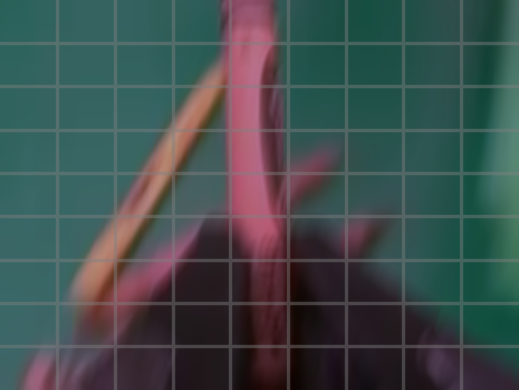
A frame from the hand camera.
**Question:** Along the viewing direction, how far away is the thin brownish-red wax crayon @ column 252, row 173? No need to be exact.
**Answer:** About 105 millimetres.

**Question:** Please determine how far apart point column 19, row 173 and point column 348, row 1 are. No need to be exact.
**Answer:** About 141 millimetres.

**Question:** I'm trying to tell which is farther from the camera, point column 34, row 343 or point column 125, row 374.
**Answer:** Point column 34, row 343.

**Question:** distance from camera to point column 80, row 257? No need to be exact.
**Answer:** About 238 millimetres.

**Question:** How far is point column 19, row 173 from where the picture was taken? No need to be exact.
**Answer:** About 257 millimetres.

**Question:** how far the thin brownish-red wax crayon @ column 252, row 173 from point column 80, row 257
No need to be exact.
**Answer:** About 145 millimetres.

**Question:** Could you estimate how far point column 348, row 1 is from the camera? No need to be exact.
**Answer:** About 301 millimetres.

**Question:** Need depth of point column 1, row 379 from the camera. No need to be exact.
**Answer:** About 214 millimetres.

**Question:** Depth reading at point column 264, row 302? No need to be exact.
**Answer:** About 92 millimetres.

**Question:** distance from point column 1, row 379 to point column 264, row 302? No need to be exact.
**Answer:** About 147 millimetres.

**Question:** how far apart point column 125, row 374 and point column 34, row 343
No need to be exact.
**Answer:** About 166 millimetres.

